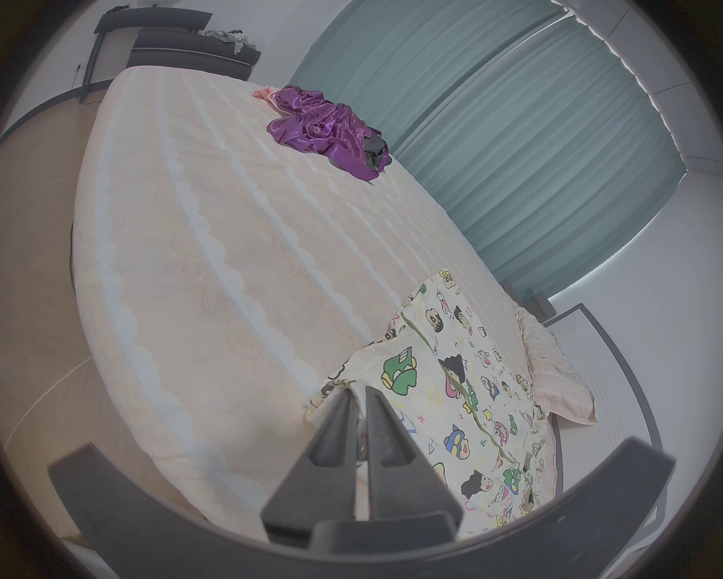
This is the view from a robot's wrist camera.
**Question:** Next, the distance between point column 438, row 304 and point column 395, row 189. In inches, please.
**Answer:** ~17.4 inches

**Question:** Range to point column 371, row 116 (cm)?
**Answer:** ~128.0 centimetres

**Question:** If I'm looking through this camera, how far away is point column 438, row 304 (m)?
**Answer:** ~0.306 metres

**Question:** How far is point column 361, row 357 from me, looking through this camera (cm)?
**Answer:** ~15.0 centimetres

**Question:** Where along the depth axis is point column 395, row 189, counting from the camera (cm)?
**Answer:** ~58.2 centimetres

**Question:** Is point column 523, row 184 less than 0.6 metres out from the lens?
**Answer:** no

